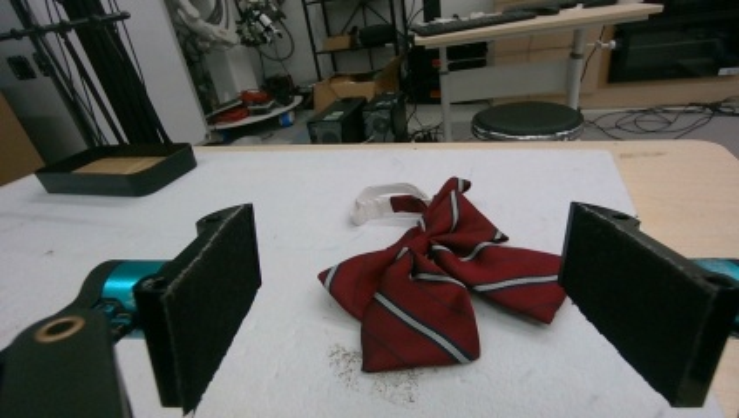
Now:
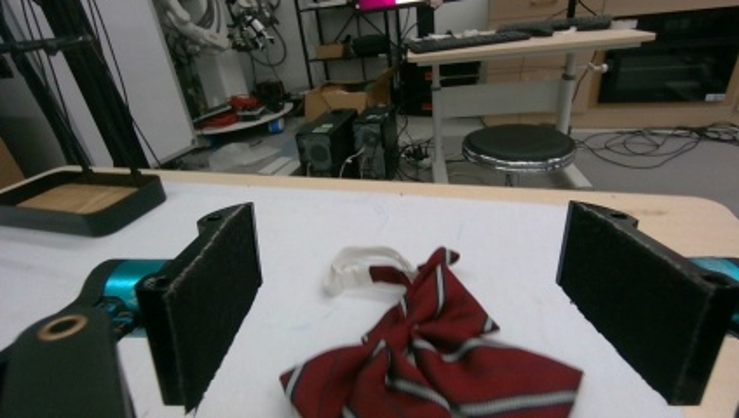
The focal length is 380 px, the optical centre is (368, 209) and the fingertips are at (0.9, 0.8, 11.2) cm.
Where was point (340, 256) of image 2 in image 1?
[363, 194]
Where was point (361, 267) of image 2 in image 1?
[382, 199]
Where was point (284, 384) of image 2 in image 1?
[323, 279]
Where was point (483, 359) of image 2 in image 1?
[493, 254]
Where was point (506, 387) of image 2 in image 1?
[512, 272]
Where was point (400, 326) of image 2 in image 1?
[420, 237]
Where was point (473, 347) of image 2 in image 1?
[484, 247]
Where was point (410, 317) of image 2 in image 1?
[429, 230]
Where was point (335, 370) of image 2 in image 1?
[366, 268]
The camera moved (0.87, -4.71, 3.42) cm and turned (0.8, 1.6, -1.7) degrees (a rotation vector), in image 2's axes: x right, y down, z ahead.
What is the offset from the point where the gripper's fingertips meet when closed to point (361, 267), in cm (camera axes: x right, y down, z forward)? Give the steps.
Match in image 1: (382, 199)
Lens distortion: small
Without the rotation = (382, 199) rotated by (-0.8, -1.6, 1.7) degrees = (372, 205)
Shift in y = 205 − 267 = -62 px
Pixels from centre = 205 − 209 = -4 px
Depth = (focal length × move down − pixels from centre × move ahead) ÷ shift = (380 × (-4.71) − (-4) × 3.42) ÷ (-62) = (-1789.8 − (-13.68)) ÷ (-62) = -1776.12 ÷ (-62) = 28.6 cm
Right of the camera = (x − centre x) × depth ÷ focal length = (361 − 368) × 28.6 ÷ 380 = -0.5 cm
Down from the camera = (y − centre y) × depth ÷ focal length = (267 − 209) × 28.6 ÷ 380 = 4.4 cm
From the fingertips = (right, down, depth) − fingertips = (-0.5, 4.4, 28.6) − (0.9, 0.8, 11.2) = (-1.4, 3.6, 17.4) cm
Is that point where the fingertips would close? no
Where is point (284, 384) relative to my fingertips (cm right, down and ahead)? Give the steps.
Match in image 1: (323, 279)
Lens distortion: small
Without the rotation = (323, 279) rotated by (-0.8, -1.6, 1.7) degrees = (310, 283)
Shift in y = 283 − 384 = -101 px
Pixels from centre = 283 − 209 = 74 px
Depth = (focal length × move down − pixels from centre × move ahead) ÷ shift = (380 × (-4.71) − 74 × 3.42) ÷ (-101) = (-1789.8 − 253.08) ÷ (-101) = -2042.88 ÷ (-101) = 20.2 cm
Right of the camera = (x − centre x) × depth ÷ focal length = (284 − 368) × 20.2 ÷ 380 = -4.5 cm
Down from the camera = (y − centre y) × depth ÷ focal length = (384 − 209) × 20.2 ÷ 380 = 9.3 cm
From the fingertips = (right, down, depth) − fingertips = (-4.5, 9.3, 20.2) − (0.9, 0.8, 11.2) = (-5.4, 8.5, 9.0) cm
Is that point where the fingertips would close? no
